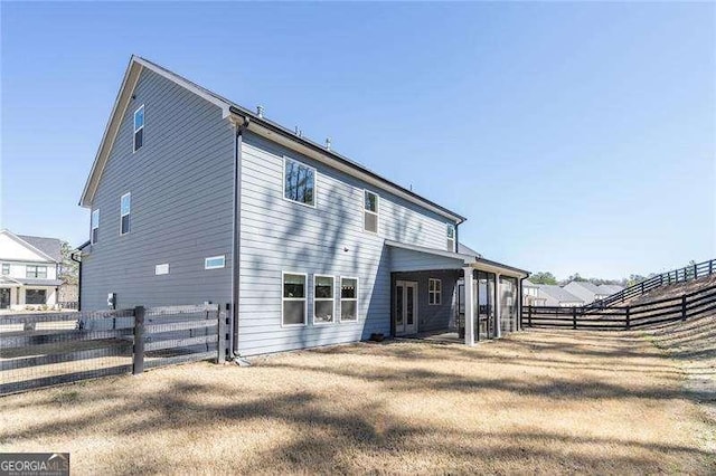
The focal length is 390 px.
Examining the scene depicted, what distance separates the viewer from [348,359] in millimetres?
9617

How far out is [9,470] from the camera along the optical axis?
12.2 feet

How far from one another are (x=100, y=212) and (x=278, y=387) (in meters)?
13.8

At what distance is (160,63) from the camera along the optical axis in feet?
41.4

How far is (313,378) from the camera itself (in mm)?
7500

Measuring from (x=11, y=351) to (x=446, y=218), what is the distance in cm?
1752

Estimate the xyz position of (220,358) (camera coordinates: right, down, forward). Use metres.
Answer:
(-3.09, 2.71, 8.69)

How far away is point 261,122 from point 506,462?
8.57m

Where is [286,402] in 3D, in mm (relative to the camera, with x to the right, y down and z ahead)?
(-1081, 2511, 5871)

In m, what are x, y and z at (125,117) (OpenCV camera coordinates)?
(-8.62, -4.47, 14.34)

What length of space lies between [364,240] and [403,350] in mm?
4011

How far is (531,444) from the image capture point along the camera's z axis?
437 cm

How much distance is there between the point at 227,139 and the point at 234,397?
634 cm

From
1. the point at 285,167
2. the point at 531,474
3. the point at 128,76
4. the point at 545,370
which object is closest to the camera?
the point at 531,474

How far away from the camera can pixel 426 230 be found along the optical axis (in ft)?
58.9

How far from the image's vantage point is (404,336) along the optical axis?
1478cm

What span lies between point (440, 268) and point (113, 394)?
950cm

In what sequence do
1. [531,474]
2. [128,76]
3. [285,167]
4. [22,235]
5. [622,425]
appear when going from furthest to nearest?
[22,235] > [128,76] > [285,167] > [622,425] > [531,474]

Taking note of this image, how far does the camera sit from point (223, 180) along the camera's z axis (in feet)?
32.1

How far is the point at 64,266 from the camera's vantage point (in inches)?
2699

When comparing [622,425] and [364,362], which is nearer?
[622,425]

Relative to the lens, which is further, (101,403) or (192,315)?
(192,315)

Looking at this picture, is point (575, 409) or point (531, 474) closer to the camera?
point (531, 474)
